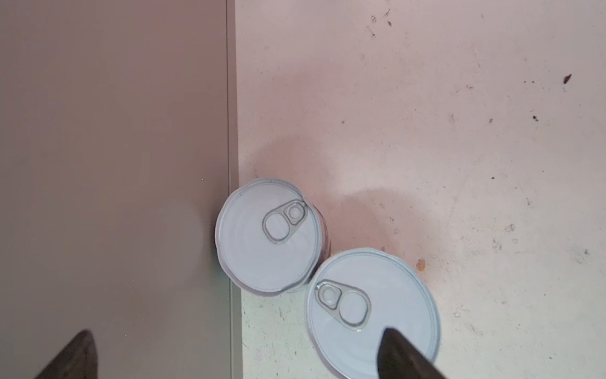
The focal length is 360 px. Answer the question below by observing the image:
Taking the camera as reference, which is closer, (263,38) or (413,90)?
(413,90)

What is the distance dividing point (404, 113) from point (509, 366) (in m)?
0.18

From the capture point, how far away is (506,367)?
0.900 feet

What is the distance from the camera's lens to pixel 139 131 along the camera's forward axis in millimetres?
172

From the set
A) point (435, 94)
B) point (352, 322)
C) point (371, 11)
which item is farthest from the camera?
point (371, 11)

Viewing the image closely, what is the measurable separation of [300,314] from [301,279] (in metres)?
0.07

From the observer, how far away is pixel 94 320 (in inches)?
5.24

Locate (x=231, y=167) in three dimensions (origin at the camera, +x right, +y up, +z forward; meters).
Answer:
(-0.066, 0.018, 0.310)

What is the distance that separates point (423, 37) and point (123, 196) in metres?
0.28

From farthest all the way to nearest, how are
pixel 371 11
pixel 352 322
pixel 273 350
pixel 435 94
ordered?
1. pixel 371 11
2. pixel 435 94
3. pixel 273 350
4. pixel 352 322

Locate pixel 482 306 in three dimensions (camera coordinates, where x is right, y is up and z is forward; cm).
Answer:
(11.7, -7.2, 28.2)

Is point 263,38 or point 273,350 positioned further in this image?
point 263,38

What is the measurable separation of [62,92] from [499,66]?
316 millimetres

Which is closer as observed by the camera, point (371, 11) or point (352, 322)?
point (352, 322)

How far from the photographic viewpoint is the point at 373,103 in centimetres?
32.1

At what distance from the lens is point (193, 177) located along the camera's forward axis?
235mm

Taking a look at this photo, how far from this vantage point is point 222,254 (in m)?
0.25

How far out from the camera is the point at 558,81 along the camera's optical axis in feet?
0.99

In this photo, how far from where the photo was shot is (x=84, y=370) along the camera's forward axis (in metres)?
0.08

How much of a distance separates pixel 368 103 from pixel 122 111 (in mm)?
220

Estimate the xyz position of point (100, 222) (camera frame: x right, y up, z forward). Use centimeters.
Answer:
(-8.6, -1.4, 14.0)

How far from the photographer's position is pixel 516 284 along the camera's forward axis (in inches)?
11.11

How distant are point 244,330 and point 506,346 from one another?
7.06 inches
